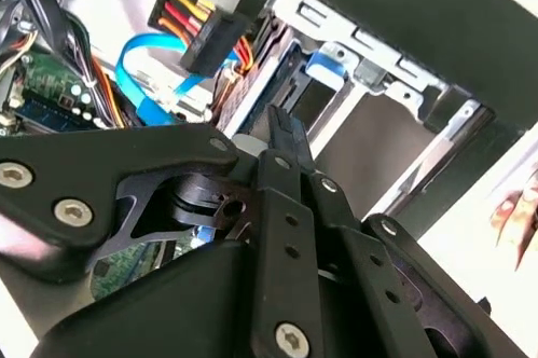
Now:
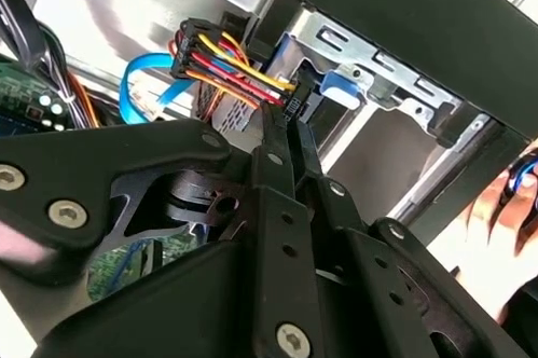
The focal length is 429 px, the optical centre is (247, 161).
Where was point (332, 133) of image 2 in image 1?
[321, 116]
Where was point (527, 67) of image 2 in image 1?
[514, 50]
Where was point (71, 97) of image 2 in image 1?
[93, 82]
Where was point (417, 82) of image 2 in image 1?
[399, 63]
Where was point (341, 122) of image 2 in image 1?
[329, 105]
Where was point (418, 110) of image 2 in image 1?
[406, 95]
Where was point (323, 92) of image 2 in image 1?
[310, 72]
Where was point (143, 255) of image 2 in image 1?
[157, 249]
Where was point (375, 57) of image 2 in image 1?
[354, 35]
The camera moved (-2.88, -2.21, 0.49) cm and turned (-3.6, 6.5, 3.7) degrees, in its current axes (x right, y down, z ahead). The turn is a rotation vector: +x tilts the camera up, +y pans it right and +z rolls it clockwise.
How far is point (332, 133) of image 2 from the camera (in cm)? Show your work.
In image 1: (321, 116)
Lens distortion: small
Without the rotation = (321, 116) rotated by (3.6, -6.5, -3.7) degrees = (268, 86)
Parallax in x = 268 - 332 = -64 px
Pixels from centre = 268 - 247 = 21 px
Depth = (focal length · move right - pixels from centre · move ahead) / parallax = (429 · (-2.88) - 21 · 0.49) / (-64) = (-1235.52 - 10.29) / (-64) = -1245.81 / (-64) = 19.5 cm
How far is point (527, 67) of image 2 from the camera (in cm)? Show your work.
In image 1: (514, 50)
Lens distortion: small
Without the rotation = (514, 50) rotated by (3.6, -6.5, -3.7) degrees = (447, 13)
Parallax in x = 447 - 527 = -80 px
Pixels from centre = 447 - 247 = 200 px
Depth = (focal length · move right - pixels from centre · move ahead) / parallax = (429 · (-2.88) - 200 · 0.49) / (-80) = (-1235.52 - 98) / (-80) = -1333.52 / (-80) = 16.7 cm
